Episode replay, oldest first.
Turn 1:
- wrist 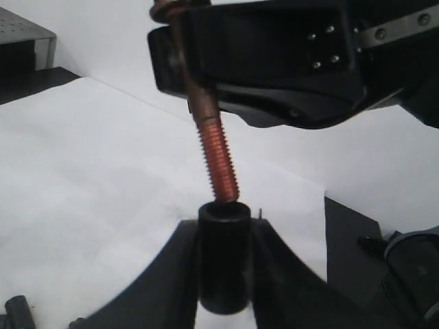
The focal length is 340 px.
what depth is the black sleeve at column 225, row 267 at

approximately 104 millimeters

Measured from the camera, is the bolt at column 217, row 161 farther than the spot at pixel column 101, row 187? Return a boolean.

false

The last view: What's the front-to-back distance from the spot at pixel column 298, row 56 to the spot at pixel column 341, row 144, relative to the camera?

approximately 504 millimeters

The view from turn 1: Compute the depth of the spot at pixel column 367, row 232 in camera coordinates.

approximately 613 millimeters

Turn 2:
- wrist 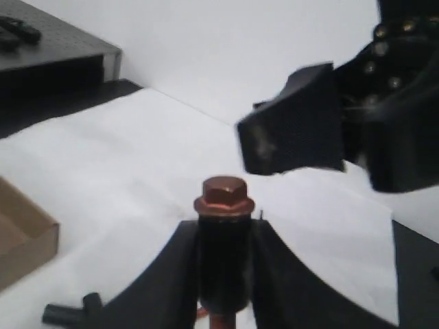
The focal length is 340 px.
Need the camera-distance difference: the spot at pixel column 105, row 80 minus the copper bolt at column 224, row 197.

approximately 657 millimeters

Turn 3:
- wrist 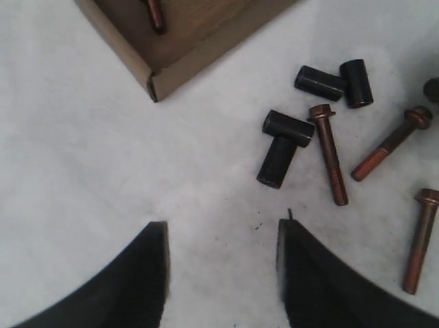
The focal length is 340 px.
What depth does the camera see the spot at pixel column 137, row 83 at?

approximately 218 millimeters

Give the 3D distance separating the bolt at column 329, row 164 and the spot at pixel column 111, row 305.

approximately 179 millimeters

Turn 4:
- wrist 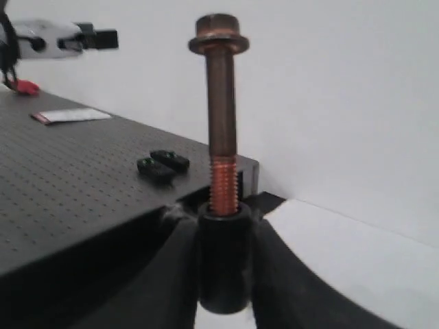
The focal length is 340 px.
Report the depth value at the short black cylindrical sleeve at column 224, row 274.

approximately 105 millimeters

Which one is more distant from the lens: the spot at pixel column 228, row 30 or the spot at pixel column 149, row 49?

the spot at pixel column 149, row 49

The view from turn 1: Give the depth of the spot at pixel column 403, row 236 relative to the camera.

approximately 389 millimeters

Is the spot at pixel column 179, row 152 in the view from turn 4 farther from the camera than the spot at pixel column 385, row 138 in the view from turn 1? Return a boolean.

true

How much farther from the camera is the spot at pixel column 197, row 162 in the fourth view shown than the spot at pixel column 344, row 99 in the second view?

534 millimeters

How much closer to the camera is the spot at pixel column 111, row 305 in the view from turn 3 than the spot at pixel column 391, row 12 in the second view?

119 millimeters

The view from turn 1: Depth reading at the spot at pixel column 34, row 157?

approximately 469 millimeters

